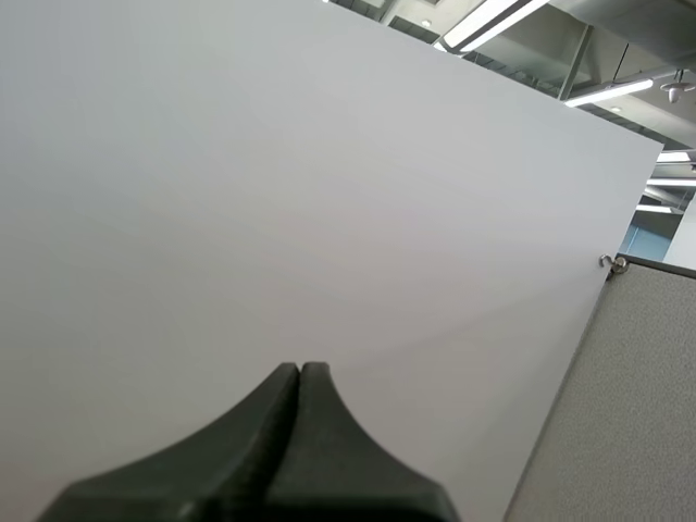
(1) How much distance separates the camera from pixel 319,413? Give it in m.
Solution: 0.084 metres
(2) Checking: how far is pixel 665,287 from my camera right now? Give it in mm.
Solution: 476 millimetres
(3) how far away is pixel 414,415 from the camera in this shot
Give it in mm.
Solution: 544 millimetres
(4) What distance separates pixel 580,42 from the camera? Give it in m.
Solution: 3.884 metres
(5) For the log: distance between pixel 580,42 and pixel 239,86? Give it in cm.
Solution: 453.5 centimetres
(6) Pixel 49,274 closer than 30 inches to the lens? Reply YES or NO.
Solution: YES
